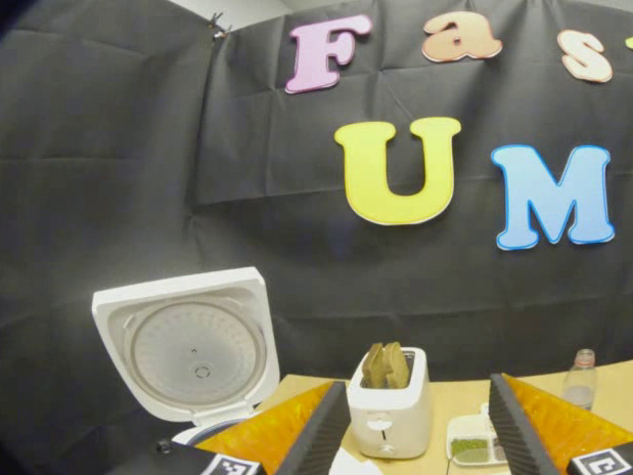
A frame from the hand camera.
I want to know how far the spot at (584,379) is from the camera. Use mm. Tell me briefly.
The camera is separated from the spot at (584,379) by 332mm.
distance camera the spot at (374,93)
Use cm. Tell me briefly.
In camera coordinates, the spot at (374,93) has a depth of 87.3cm.
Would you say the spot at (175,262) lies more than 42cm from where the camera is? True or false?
true
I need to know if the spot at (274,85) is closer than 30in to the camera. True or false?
false
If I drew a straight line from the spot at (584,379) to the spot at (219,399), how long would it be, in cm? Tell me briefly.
The real-world distance between the spot at (584,379) and the spot at (219,399) is approximately 58.8cm.
